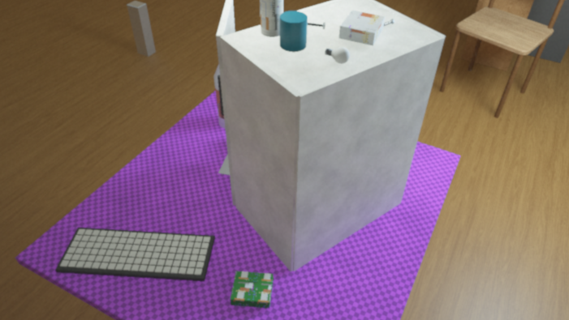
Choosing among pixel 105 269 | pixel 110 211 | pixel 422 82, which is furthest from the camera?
pixel 110 211

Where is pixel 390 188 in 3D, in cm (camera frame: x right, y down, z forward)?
(28.1, 7.5, 119.5)

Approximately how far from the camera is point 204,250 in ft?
3.786

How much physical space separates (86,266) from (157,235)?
0.174 metres

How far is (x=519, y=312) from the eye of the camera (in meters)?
1.762

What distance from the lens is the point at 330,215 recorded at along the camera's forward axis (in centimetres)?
107.9

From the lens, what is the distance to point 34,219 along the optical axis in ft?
6.889

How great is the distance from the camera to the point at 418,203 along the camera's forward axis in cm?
129.5

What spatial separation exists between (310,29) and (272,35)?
0.089m

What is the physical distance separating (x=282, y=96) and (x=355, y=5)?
0.385 meters

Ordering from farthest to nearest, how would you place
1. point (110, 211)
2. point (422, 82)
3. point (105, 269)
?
point (110, 211)
point (105, 269)
point (422, 82)

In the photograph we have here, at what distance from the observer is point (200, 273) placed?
1.106 m

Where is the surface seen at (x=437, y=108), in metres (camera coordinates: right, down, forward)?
(0.945, -0.321, 2.756)

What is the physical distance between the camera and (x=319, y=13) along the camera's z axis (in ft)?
3.325

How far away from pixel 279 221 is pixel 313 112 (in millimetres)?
338

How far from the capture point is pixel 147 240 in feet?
3.864

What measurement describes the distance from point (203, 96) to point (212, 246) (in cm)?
178.2

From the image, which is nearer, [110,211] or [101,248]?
[101,248]

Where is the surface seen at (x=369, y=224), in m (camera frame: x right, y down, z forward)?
(0.234, 0.178, 1.238)

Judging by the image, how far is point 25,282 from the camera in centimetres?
186.4

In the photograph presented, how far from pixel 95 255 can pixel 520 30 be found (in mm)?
2515

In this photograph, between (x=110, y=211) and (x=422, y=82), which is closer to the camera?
(x=422, y=82)
